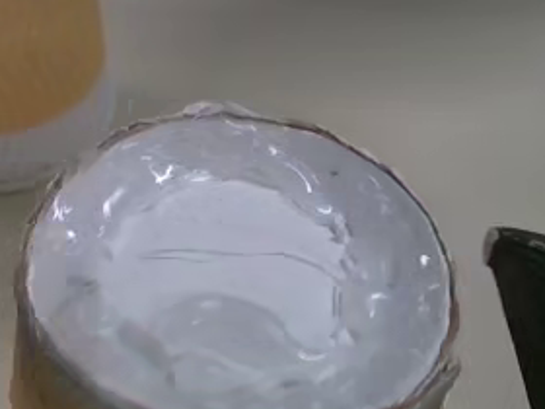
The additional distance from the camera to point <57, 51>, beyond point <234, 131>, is 8.3 centimeters.
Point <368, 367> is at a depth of 8.7 centimeters.
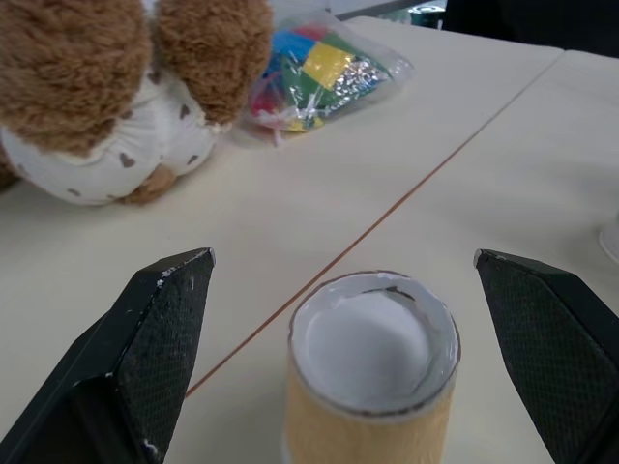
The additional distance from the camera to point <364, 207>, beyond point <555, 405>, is 22.1 centimeters.
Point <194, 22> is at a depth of 23.8 centimeters.
